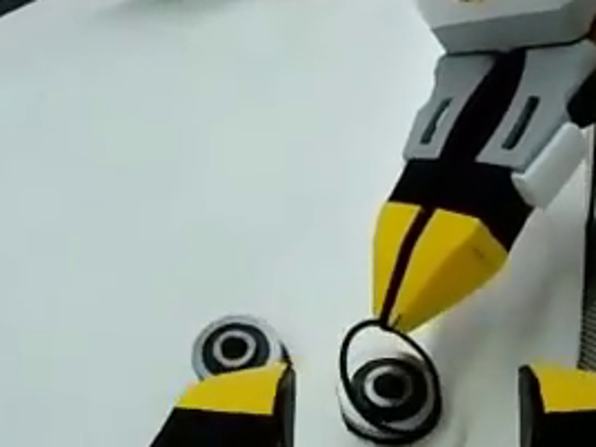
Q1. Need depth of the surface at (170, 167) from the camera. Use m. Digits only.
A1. 0.351

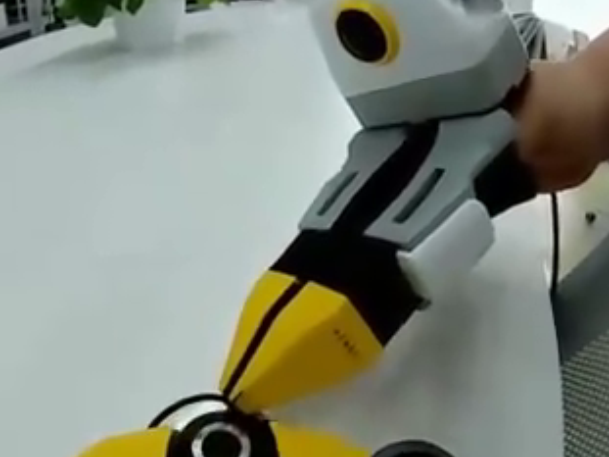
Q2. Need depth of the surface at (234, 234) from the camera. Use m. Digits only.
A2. 0.245

